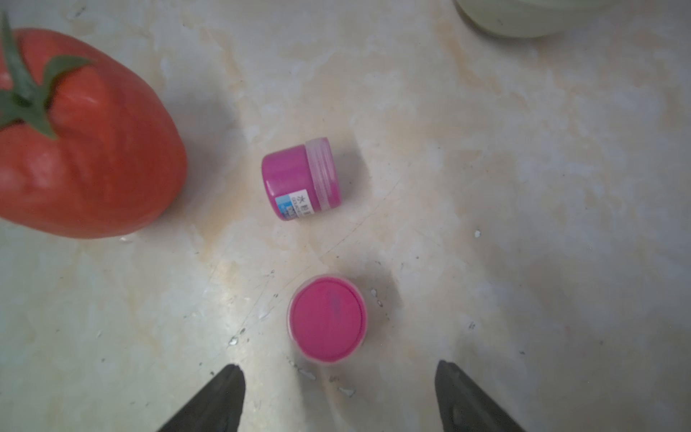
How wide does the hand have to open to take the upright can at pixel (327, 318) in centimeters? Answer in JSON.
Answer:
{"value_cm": 3.1}
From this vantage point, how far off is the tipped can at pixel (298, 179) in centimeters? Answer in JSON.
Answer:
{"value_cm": 11.2}
